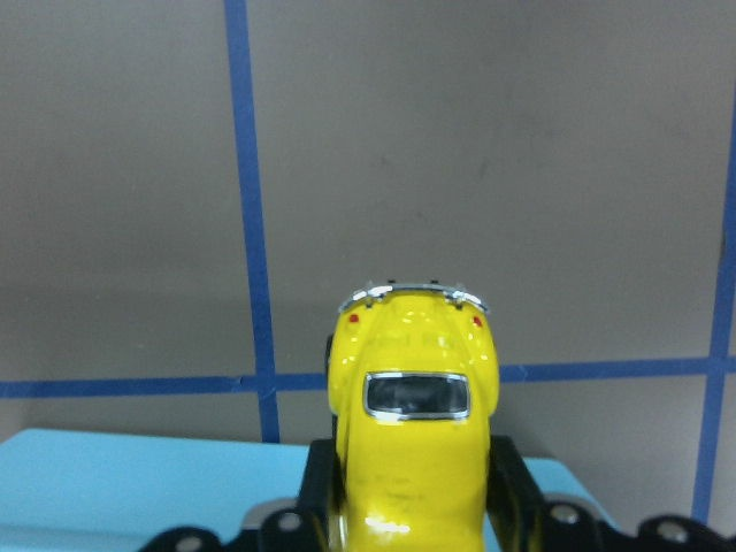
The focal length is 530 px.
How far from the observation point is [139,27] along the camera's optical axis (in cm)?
24.6

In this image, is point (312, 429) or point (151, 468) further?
point (312, 429)

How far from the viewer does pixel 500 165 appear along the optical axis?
25.9 centimetres

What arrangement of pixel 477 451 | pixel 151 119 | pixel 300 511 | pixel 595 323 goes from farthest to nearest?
pixel 595 323
pixel 151 119
pixel 477 451
pixel 300 511

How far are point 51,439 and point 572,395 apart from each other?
276mm

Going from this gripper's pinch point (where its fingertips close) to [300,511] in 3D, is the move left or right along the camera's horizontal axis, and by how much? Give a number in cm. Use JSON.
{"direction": "left", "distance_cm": 2.7}

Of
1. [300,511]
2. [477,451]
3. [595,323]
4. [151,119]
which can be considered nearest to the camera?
[300,511]

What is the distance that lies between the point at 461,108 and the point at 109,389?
0.766ft

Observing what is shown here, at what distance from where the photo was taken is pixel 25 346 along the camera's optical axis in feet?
0.92

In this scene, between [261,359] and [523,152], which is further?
[261,359]

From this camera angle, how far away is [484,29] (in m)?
0.25

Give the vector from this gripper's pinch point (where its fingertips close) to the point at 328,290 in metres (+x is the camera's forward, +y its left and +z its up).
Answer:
(0.113, 0.035, 0.051)

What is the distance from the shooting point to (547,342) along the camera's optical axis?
27.7 centimetres

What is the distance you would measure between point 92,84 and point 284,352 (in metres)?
0.16

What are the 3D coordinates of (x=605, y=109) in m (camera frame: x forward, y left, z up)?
(0.253, -0.110, 0.077)

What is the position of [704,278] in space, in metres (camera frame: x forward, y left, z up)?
(0.270, -0.168, -0.003)

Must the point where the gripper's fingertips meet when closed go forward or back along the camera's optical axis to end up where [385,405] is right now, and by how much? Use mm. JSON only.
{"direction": "back", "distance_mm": 23}

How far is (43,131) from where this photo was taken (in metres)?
0.26

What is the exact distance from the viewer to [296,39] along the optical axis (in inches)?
9.73

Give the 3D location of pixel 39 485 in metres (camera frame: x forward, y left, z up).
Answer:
(0.235, 0.149, -0.095)

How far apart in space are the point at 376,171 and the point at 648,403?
7.46 inches

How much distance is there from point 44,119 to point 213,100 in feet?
0.27

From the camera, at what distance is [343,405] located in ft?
0.48

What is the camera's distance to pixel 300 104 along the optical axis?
253mm

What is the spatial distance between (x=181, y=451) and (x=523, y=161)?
0.745 feet

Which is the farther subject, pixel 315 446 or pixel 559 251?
pixel 559 251

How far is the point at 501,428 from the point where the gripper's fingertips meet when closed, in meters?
0.14
